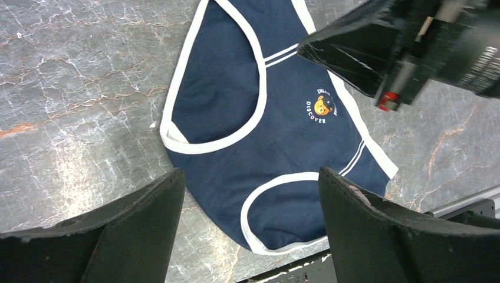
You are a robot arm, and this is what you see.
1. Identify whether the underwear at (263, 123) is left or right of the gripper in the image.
Going by the photo, right.
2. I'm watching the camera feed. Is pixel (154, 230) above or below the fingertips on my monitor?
Pixel (154, 230) appears below the fingertips in the 2D image.
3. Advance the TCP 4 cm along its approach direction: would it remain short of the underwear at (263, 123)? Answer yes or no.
yes
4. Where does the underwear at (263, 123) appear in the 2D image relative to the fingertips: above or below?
The underwear at (263, 123) appears above the fingertips in the 2D image.
